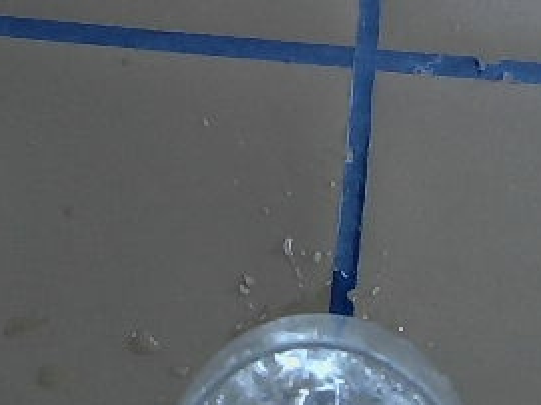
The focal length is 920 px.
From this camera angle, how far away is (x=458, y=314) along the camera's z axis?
0.385 m

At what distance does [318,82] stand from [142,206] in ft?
0.308

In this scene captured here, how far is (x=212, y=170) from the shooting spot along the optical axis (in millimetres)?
402

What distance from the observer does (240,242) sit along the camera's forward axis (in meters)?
0.396

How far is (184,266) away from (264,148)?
6.1 centimetres

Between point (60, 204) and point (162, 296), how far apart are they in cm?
6.1

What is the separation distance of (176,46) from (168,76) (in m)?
0.015

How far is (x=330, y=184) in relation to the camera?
39.7 centimetres

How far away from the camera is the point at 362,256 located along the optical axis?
0.391 meters

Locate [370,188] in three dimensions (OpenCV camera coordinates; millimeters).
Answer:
(42, -6, 396)

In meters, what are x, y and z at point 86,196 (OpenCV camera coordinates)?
(-0.080, -0.003, 0.403)

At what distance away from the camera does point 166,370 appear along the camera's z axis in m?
0.389

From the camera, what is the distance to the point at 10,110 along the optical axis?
413mm

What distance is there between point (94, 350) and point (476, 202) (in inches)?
6.72

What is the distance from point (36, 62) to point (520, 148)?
21.8 cm

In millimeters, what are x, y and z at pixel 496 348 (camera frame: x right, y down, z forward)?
(90, 58, 382)

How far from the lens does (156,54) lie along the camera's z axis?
413 mm

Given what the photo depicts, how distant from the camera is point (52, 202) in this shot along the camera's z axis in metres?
0.404
